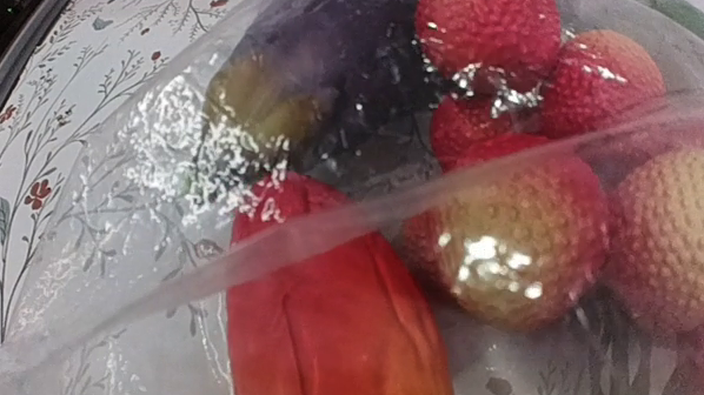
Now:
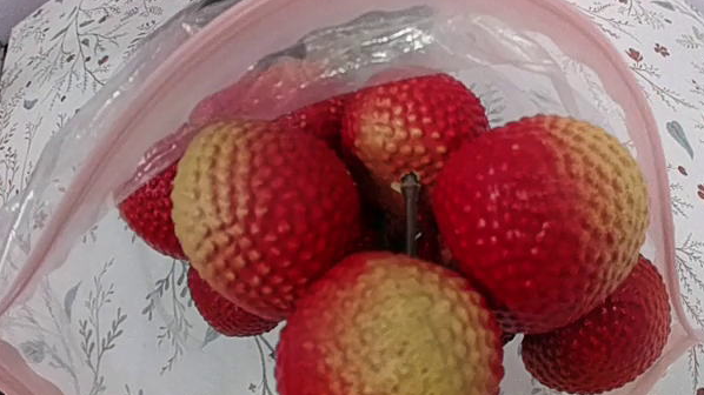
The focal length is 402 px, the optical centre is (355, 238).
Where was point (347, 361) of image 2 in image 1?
moved
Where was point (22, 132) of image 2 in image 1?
[76, 54]
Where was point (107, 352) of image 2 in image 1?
out of view
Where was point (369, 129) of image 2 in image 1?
moved
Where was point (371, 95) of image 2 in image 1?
moved
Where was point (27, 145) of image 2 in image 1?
[72, 74]
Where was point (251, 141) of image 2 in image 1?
moved
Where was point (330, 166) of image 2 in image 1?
moved
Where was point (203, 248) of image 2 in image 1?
moved
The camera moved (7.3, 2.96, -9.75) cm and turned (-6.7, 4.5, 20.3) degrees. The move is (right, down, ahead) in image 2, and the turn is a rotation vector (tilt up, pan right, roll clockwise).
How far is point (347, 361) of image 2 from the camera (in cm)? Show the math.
Match in image 1: it moved, so can't triangulate
Depth by eye ≈ 5.3 cm
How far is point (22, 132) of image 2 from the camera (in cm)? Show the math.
Match in image 1: (76, 54)
Lens distortion: too large to triangulate
Depth by eye ≈ 26.4 cm
